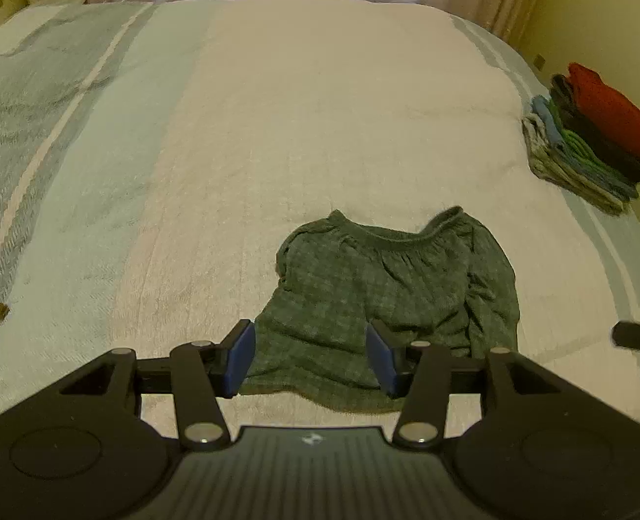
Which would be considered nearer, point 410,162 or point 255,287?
point 255,287

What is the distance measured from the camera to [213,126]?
62.4 centimetres

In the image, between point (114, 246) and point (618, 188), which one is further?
point (618, 188)

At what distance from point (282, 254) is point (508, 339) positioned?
350 millimetres

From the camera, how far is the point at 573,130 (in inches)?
23.61

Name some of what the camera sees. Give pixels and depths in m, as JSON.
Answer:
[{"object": "bed", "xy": [318, 98], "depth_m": 0.707}]

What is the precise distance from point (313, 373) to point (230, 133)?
1.452 ft

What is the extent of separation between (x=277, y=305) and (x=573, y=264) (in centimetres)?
55.0

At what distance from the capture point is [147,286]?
454 mm

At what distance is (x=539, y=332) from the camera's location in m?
0.49

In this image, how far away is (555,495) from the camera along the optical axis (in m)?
0.04

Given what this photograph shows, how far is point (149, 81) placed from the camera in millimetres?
678

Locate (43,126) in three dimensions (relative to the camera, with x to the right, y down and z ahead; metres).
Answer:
(-0.570, -0.265, 0.552)

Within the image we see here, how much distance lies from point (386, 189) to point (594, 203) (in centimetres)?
54.8

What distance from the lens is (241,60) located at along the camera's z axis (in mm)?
751

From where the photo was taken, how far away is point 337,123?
0.67 m

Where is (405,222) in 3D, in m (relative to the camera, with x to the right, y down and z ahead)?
(0.135, -0.059, 0.564)

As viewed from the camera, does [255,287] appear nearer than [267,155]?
Yes
